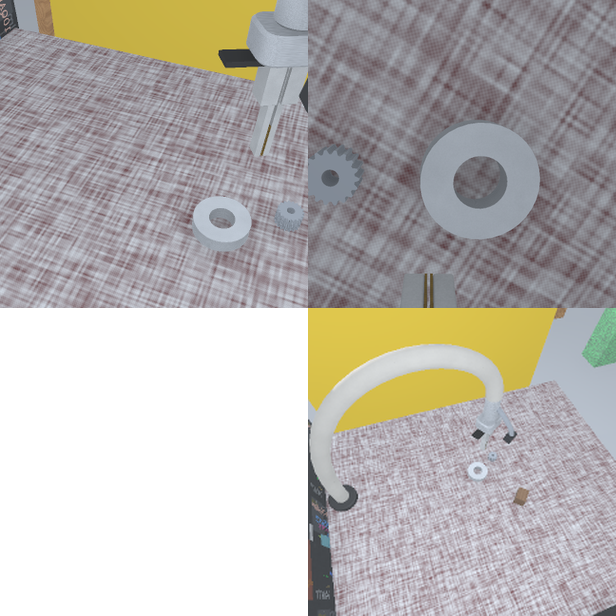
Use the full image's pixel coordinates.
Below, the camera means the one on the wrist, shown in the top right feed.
Tell me the horizontal and vertical moves to align the end effector with the gear. Use centimeters.
Left 6.0 cm, up 1.3 cm
The gripper tips — how far from the roll of tape (centimeters)?
10.2 cm
The gear: still ahead of the fingertips after they advance 20 cm in the direction they face?
No
